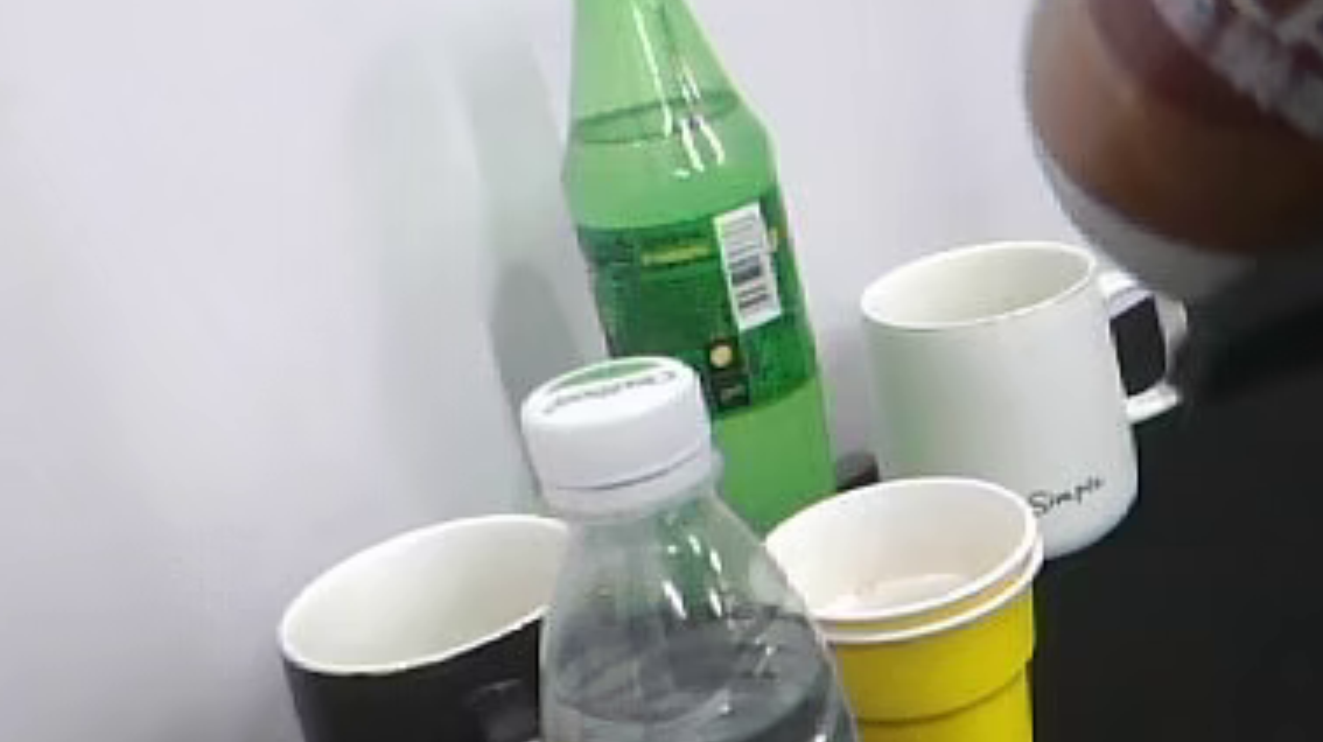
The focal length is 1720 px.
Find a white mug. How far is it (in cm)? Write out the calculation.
Pixel: (985, 337)
Edge pixels: (861, 302), (1131, 434)
Size in pixels = √((1131 − 861)² + (434 − 302)²) = 301 px
Actual size ≈ 10.6 cm
Distance from the camera = focal length × actual size / size in pixels = 1720 × 10.6 / 301 = 60.6 cm
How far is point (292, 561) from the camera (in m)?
0.516
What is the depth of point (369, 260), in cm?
51.5
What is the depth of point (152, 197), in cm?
46.7
